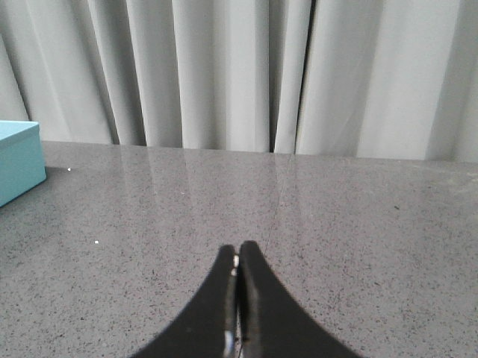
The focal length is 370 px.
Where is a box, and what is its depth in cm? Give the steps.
Position in the image: (22, 162)
Opposite edges: (23, 121), (23, 192)
Span in pixels = 192 - 121 = 71 px
Physical span ≈ 12.1 cm
Distance = focal length × physical span / span in pixels = 370 × 12.1 / 71 = 63.1 cm
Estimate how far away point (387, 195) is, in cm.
56.3
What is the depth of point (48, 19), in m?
0.72
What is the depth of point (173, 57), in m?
0.76
